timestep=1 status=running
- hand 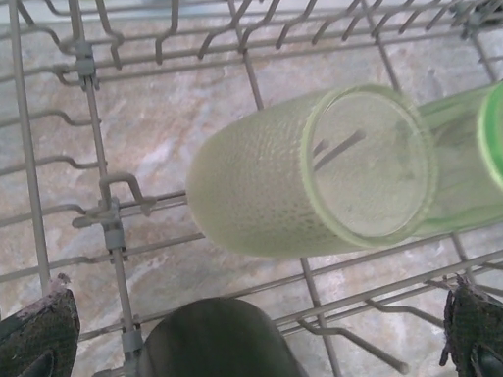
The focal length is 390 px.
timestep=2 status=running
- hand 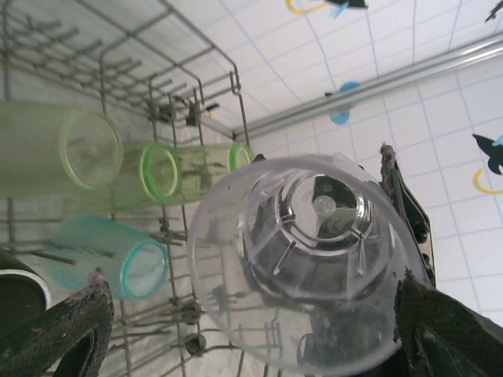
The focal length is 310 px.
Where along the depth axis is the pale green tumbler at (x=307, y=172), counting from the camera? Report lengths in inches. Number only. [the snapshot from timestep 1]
4.9
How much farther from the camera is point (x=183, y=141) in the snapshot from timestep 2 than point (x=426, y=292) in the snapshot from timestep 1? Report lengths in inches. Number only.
12.1
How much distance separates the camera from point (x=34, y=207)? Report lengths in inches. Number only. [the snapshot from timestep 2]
12.4
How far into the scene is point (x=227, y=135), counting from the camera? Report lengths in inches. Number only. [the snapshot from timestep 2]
31.6
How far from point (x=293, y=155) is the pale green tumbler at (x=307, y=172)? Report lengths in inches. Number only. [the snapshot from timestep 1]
0.3
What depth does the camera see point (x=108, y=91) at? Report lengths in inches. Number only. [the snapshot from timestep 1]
11.4
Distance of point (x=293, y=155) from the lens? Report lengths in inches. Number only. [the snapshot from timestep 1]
4.9
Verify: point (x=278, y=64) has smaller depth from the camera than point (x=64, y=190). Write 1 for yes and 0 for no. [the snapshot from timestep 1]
0
